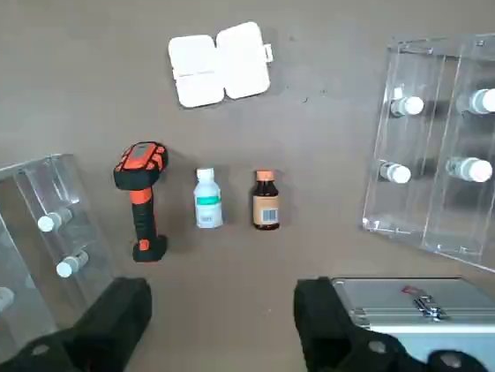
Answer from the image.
The barcode scanner is fixed in place; which horizontal direction should the brown bottle at (265, 194) be shifted to reach it?
left
I'm curious, is the brown bottle at (265, 194) narrower than 3 in?
yes
Based on the photo, is the white bottle at (206, 193) too wide to grip with fingers that open to 0.9 in?
yes
the spot where the brown bottle at (265, 194) is: what camera-relative move (left/right, up/down, forward/back) gets the white bottle at (206, 193) there? I need it in inches.
3.8 in right, then 0.1 in down, then 0.0 in forward
